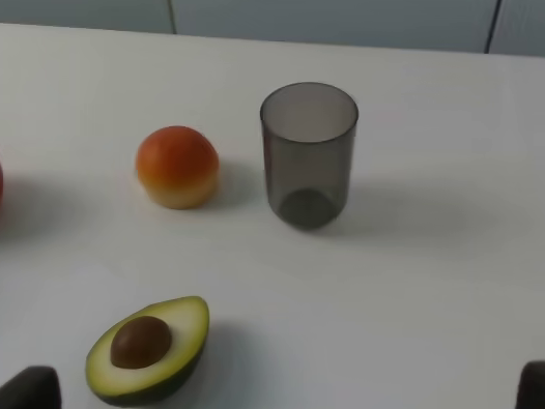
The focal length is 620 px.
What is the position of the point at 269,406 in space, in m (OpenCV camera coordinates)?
(-0.002, 0.126, 0.388)

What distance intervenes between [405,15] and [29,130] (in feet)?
1.454

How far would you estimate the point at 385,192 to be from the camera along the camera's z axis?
0.515 m

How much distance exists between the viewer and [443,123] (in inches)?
22.54

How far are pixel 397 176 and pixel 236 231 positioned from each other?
146 millimetres

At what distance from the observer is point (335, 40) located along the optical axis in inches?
30.95

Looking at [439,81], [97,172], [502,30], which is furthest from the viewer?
[502,30]

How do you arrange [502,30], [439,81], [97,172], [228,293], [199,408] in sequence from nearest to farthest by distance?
[199,408] → [228,293] → [97,172] → [439,81] → [502,30]

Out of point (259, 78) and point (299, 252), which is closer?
point (299, 252)

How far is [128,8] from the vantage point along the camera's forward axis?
2.625 ft

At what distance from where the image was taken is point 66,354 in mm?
415

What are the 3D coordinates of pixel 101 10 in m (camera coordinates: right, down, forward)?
(-0.219, -0.247, 0.809)

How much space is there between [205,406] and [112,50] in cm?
41.6

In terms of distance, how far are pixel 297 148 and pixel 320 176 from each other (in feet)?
0.110

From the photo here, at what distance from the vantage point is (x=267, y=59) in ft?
2.122

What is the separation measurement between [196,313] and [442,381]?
0.163 m

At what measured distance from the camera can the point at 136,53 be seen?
658 mm

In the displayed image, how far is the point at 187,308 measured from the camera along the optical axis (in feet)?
1.328

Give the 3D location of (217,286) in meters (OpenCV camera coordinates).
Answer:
(-0.040, 0.060, 0.451)

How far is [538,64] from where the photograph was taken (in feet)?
2.079

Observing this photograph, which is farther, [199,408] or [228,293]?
[228,293]

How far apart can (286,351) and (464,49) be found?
50.5cm
